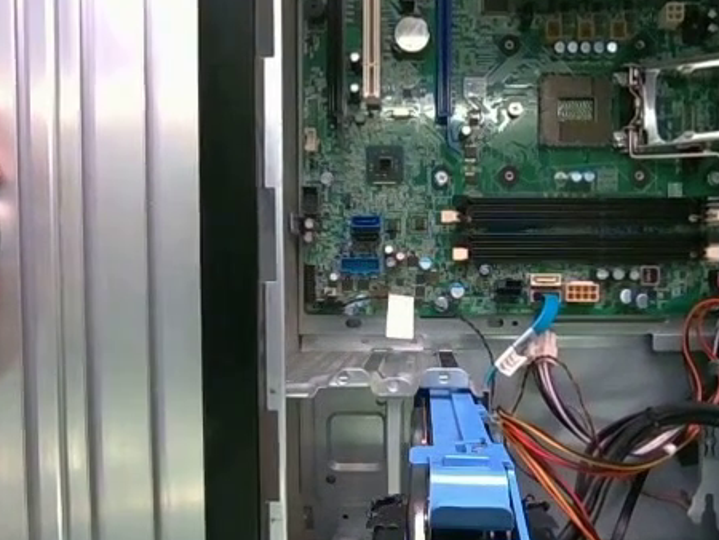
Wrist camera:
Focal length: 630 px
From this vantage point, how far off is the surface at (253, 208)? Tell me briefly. About 21.2 cm.
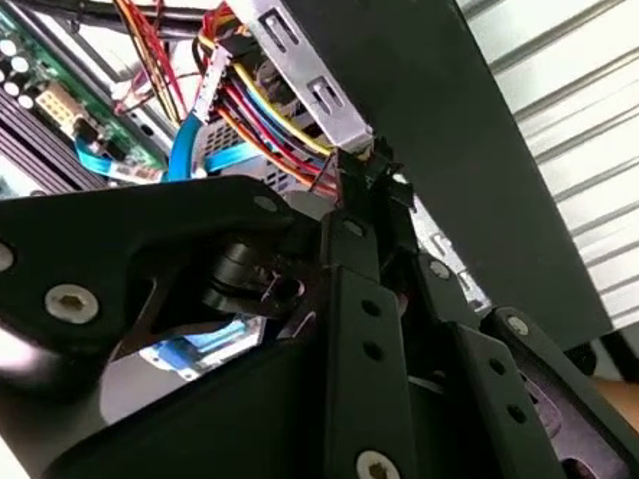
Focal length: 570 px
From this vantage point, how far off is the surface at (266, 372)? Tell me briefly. About 7.9 cm.
